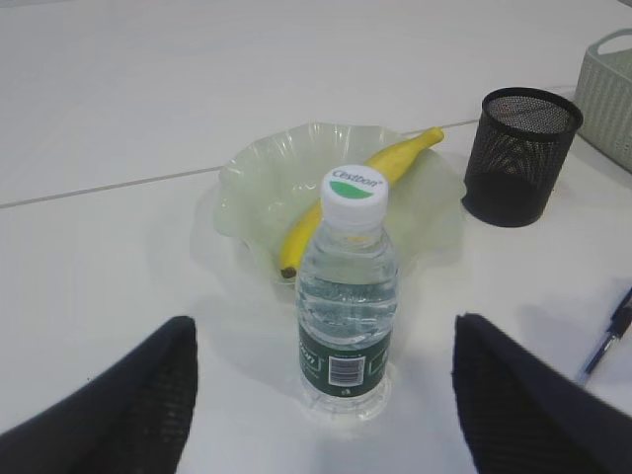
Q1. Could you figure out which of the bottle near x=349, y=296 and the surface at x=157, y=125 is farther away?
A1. the surface at x=157, y=125

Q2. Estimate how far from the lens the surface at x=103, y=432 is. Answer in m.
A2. around 0.072 m

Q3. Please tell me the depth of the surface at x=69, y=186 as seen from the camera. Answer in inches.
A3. around 19.9 in

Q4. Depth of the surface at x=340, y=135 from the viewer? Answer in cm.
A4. around 49.4 cm

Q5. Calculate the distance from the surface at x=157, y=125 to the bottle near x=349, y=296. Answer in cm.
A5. around 42.9 cm

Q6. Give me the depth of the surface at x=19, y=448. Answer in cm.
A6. around 6.7 cm

